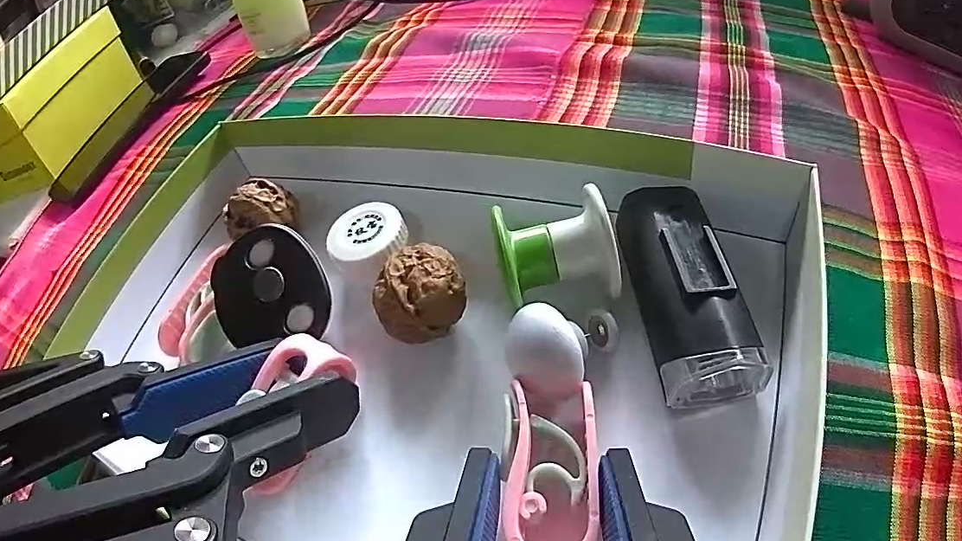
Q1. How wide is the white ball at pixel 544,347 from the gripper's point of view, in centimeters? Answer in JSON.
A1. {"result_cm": 2.0}

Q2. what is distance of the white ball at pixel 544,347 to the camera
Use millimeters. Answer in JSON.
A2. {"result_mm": 127}

